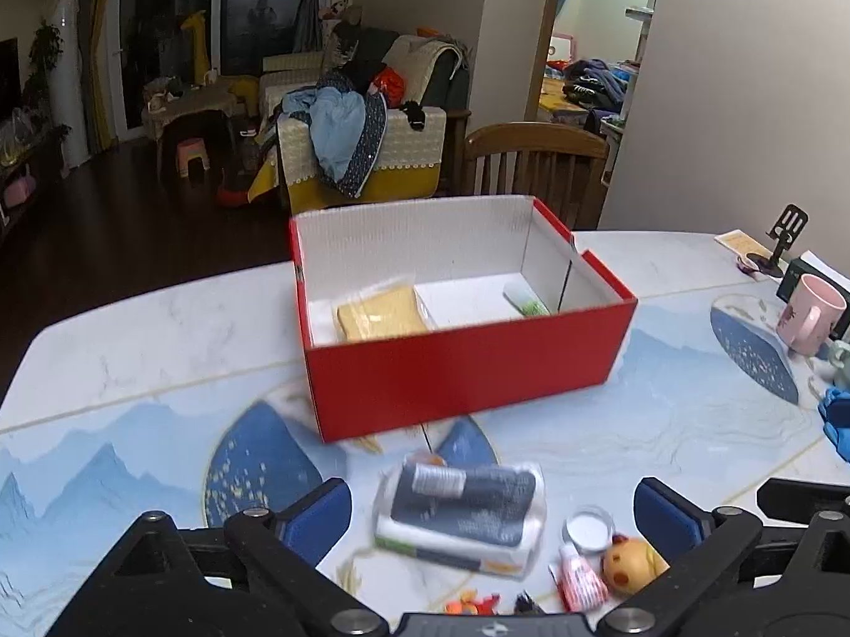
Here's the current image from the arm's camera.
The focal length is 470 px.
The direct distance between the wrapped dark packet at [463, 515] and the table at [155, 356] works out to 0.371 metres.
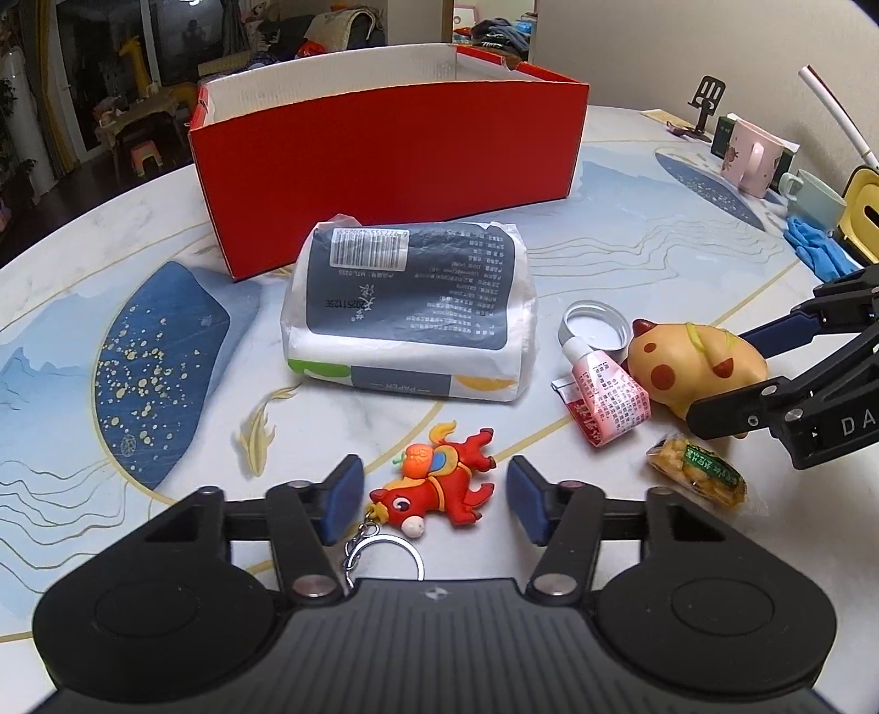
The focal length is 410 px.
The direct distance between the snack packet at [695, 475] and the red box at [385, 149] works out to 0.241 metres.
